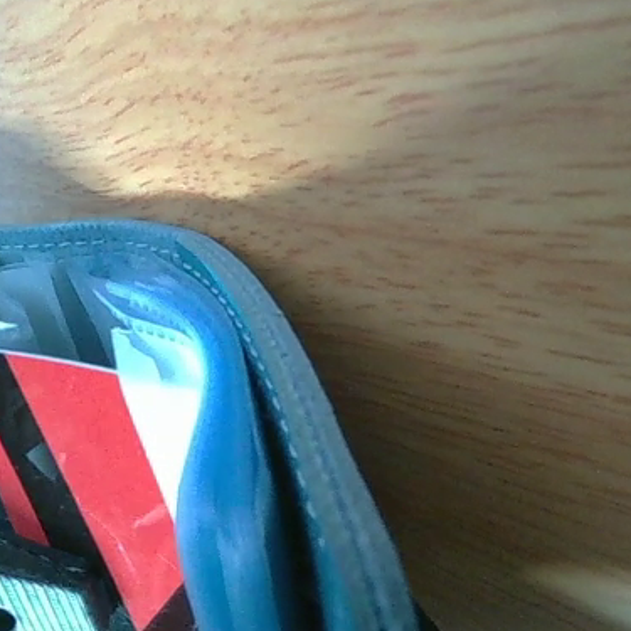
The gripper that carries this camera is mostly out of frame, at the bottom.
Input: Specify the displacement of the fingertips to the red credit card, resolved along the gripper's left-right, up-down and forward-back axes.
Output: Left: 3.6 centimetres, up: 2.1 centimetres and forward: 1.4 centimetres
